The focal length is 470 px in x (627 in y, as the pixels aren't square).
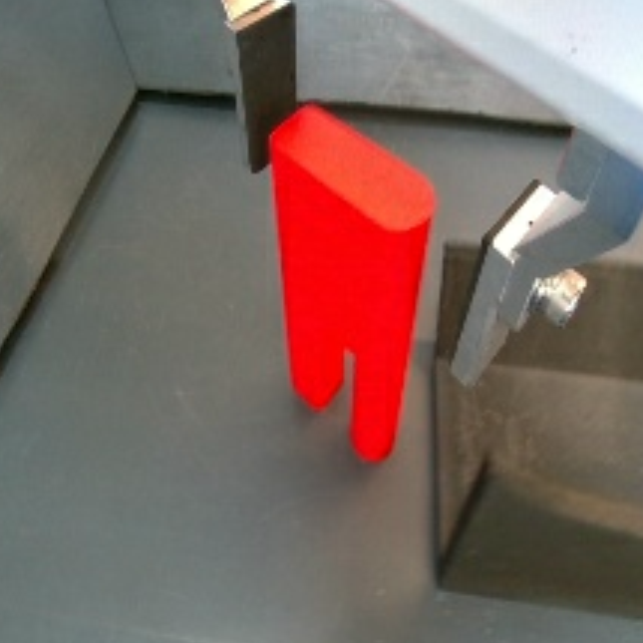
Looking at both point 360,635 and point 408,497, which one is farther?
point 408,497

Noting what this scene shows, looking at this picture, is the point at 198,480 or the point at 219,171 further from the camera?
the point at 219,171

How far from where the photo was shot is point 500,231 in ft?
0.364

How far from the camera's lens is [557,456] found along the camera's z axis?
0.192 metres

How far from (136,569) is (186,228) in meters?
0.146

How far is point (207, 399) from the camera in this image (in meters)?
0.217

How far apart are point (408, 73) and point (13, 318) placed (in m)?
0.253

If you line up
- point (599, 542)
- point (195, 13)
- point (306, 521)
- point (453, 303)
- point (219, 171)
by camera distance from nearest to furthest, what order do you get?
1. point (599, 542)
2. point (306, 521)
3. point (453, 303)
4. point (219, 171)
5. point (195, 13)

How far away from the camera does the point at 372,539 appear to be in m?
0.185

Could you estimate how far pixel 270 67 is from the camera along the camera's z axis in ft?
0.476

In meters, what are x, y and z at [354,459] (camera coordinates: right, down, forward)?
(0.014, 0.045, 0.202)

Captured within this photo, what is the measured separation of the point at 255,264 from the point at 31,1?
0.183 metres

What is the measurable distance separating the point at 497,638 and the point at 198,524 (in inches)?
4.68

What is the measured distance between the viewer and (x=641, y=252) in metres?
0.257

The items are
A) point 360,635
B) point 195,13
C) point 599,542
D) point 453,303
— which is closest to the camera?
point 599,542

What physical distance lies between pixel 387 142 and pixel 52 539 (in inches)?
9.77

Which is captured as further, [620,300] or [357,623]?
[620,300]

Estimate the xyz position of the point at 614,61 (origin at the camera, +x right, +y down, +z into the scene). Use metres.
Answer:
(0.039, -0.026, 0.061)

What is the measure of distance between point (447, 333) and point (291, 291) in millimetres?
81

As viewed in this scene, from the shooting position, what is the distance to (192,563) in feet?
0.596

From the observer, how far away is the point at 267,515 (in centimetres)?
19.0

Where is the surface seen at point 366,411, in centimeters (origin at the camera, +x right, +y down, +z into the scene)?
(1.7, 2.6, 17.8)

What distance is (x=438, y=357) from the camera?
0.712 feet
